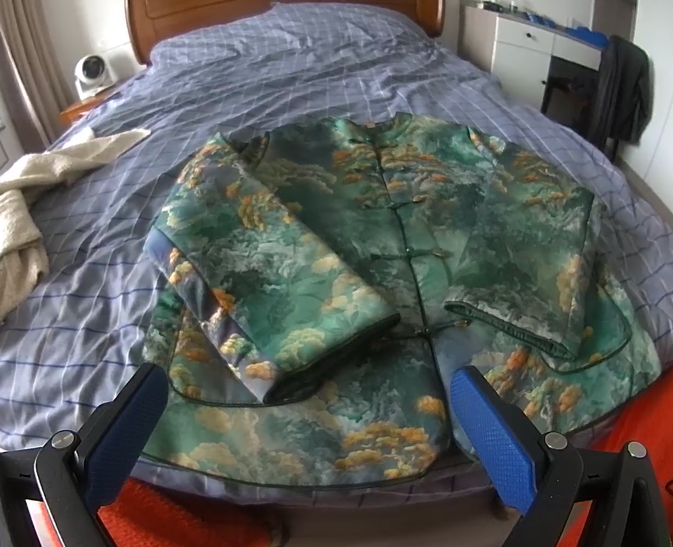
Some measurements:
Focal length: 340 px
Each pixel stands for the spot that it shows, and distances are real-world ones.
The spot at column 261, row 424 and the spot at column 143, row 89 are 129.9 centimetres apart.
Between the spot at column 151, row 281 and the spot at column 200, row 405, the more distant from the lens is the spot at column 151, row 281.
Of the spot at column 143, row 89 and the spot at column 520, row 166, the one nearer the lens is the spot at column 520, row 166.
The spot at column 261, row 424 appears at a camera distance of 24.0 centimetres.
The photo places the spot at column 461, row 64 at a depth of 110.5 centimetres.
